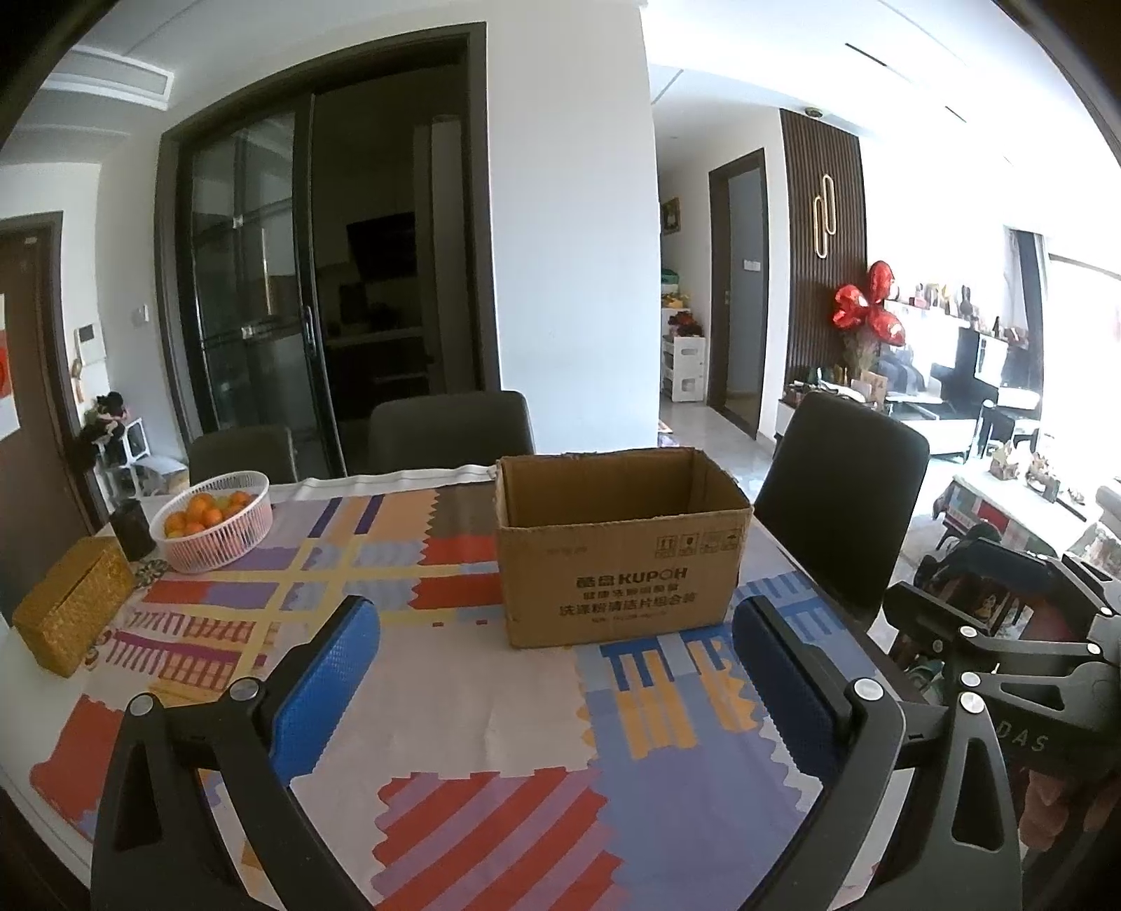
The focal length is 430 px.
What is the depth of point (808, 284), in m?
2.106
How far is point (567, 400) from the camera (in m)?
1.570
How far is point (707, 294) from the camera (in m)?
3.320
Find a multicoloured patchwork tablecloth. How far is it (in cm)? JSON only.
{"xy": [449, 708], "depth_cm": 34.4}
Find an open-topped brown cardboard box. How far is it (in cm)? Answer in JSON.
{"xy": [621, 554], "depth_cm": 36.2}
